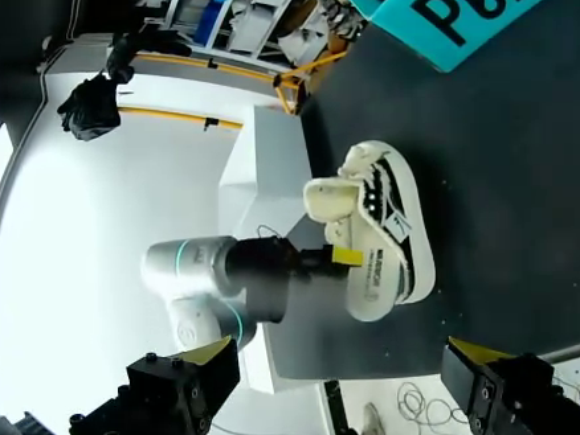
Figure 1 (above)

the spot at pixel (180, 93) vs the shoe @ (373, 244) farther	The spot at pixel (180, 93).
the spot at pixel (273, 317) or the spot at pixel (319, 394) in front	The spot at pixel (273, 317).
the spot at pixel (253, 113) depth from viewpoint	27.1 in.
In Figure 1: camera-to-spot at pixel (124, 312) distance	54.5 in.
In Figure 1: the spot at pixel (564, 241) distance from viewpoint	6.8 in.
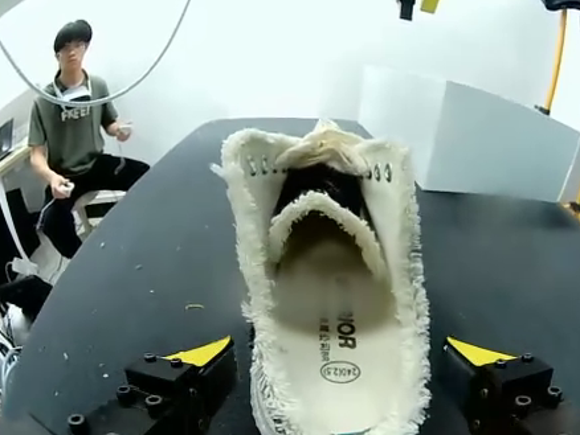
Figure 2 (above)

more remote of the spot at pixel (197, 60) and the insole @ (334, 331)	The spot at pixel (197, 60).
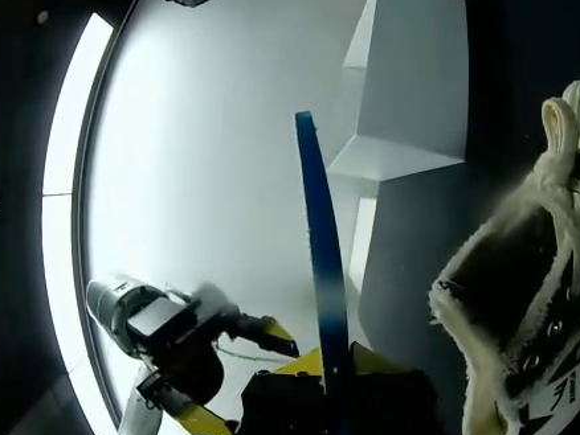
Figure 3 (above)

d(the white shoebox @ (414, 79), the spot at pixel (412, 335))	14.0 in.
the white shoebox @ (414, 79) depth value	11.1 in.
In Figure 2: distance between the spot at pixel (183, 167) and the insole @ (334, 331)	13.4 in.
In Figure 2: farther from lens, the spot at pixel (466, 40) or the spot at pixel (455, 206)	The spot at pixel (466, 40).
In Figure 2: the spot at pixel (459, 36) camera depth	44.3 in.
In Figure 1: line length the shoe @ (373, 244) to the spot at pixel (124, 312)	62.8 in.
